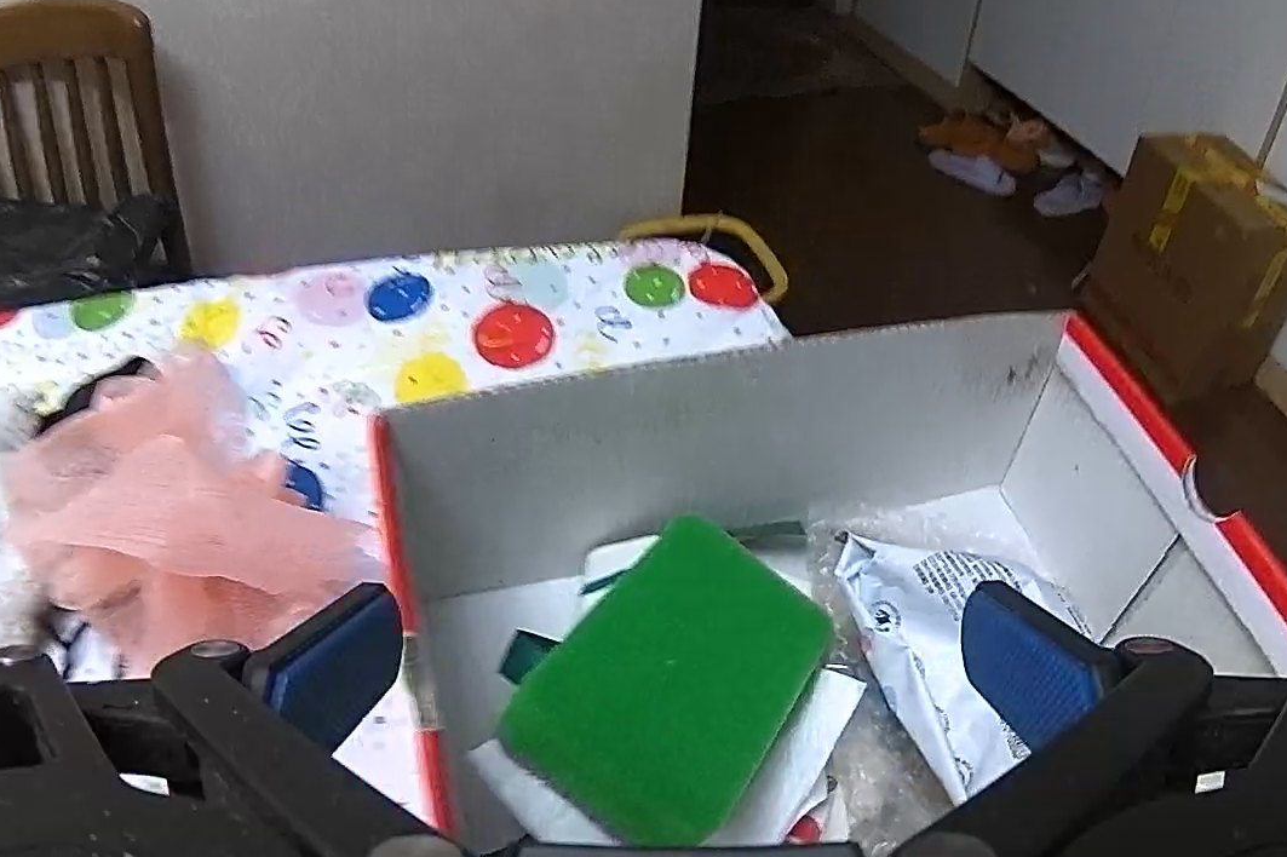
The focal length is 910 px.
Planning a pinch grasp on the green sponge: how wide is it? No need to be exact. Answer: Somewhere near 7 cm.
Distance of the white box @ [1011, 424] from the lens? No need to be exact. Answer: 39 cm.
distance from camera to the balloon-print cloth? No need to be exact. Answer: 45 cm or so.
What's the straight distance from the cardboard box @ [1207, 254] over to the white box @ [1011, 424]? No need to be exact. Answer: roughly 137 cm
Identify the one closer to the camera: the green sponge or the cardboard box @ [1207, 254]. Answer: The green sponge is nearer the lens.
